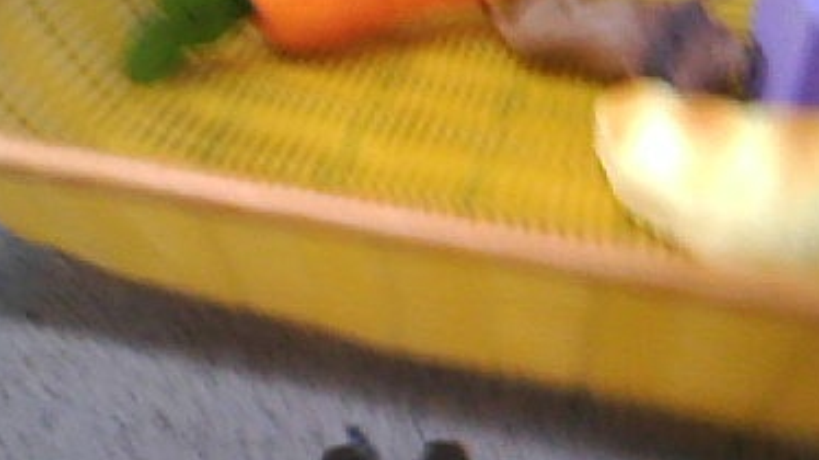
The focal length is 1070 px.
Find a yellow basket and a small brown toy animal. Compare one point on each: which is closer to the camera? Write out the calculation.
Yellow basket: at (495, 257), depth ≈ 20.9 cm
Small brown toy animal: at (568, 23), depth ≈ 39.6 cm
Comparison: 20.9 < 39.6
Answer: yellow basket
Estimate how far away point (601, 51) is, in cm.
38.6
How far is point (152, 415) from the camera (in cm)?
26.4
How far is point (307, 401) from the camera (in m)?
0.269
